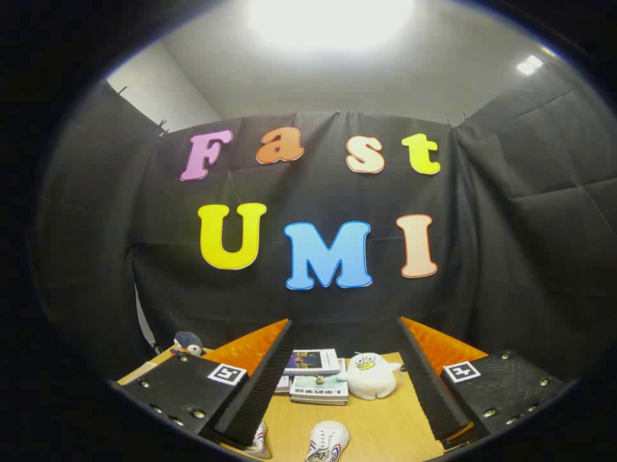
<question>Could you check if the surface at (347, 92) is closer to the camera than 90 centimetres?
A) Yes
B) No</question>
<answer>B)</answer>
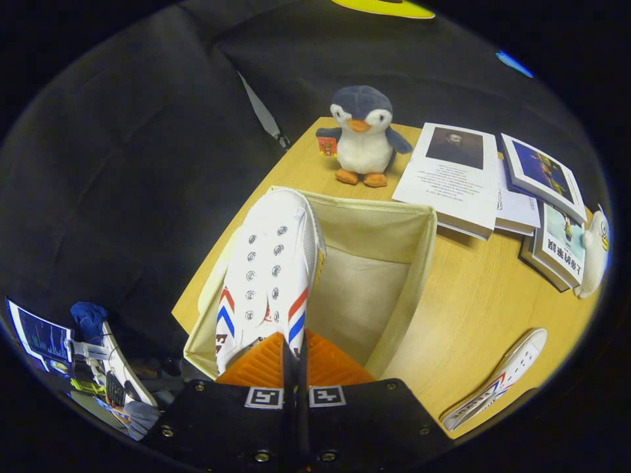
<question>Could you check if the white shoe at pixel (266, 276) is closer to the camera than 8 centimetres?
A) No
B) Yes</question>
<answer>A)</answer>
